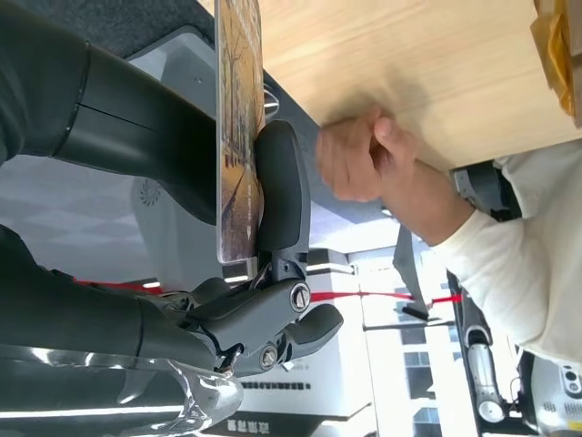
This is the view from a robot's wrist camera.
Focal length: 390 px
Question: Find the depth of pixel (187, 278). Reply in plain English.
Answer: From the viewpoint of this photo, pixel (187, 278) is 113 centimeters away.

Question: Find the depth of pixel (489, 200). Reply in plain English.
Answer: From the viewpoint of this photo, pixel (489, 200) is 98 centimeters away.

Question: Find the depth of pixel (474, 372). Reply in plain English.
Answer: From the viewpoint of this photo, pixel (474, 372) is 171 centimeters away.

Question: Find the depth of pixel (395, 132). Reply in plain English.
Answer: From the viewpoint of this photo, pixel (395, 132) is 36 centimeters away.

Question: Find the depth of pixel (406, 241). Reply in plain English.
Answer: From the viewpoint of this photo, pixel (406, 241) is 356 centimeters away.

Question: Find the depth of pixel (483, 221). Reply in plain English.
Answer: From the viewpoint of this photo, pixel (483, 221) is 63 centimeters away.

